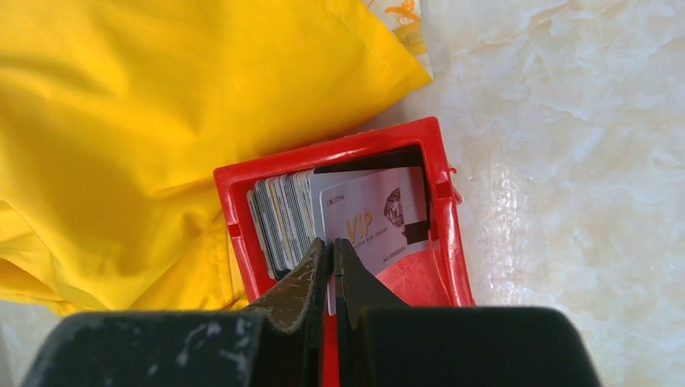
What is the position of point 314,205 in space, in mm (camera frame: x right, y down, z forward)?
(-12, 4, 147)

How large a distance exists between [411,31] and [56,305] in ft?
1.07

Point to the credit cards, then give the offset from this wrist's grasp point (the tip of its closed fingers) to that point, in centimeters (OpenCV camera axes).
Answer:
(283, 214), offset (-2.7, -1.1, 3.1)

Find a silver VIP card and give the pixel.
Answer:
[380, 218]

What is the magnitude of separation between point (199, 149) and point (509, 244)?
210 millimetres

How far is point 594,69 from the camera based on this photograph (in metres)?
0.21

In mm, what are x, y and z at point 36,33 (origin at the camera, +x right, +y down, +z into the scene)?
(-153, -82, 173)

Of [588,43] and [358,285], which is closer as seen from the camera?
[358,285]

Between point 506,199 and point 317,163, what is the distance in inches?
5.31

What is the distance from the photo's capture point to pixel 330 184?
6.09 inches

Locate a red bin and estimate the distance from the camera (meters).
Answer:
(323, 152), 0.173 meters

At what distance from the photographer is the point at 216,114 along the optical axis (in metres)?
0.21

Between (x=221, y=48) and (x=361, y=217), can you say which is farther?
(x=221, y=48)

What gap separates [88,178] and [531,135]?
262 millimetres

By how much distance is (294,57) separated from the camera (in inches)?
7.83

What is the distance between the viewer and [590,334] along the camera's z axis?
0.768 ft

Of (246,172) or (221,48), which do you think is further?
(221,48)

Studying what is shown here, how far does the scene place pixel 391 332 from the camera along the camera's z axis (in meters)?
0.03

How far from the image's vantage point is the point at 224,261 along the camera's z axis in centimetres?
22.5

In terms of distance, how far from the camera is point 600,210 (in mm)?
220
